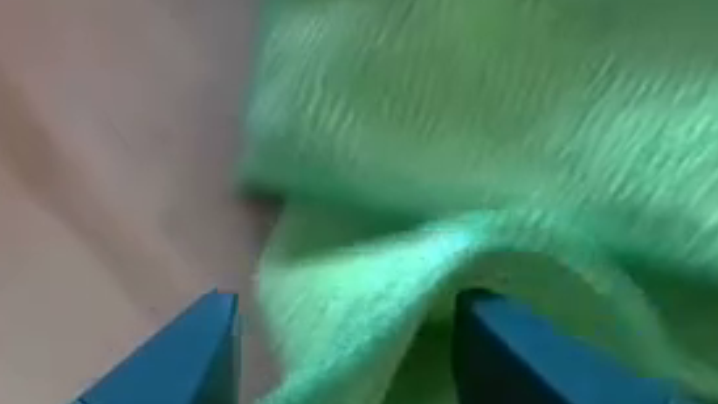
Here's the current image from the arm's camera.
[INFO] the point at x=263, y=90 to the point at x=543, y=24 straight line (centimetres): 5
[INFO] the point at x=693, y=232 to the point at x=279, y=61 straight line (centimetres): 7
[INFO] the point at x=638, y=208 to the point at x=64, y=245 straight line (centimetres): 10
[INFO] depth to the point at x=693, y=232 (centimetres): 13
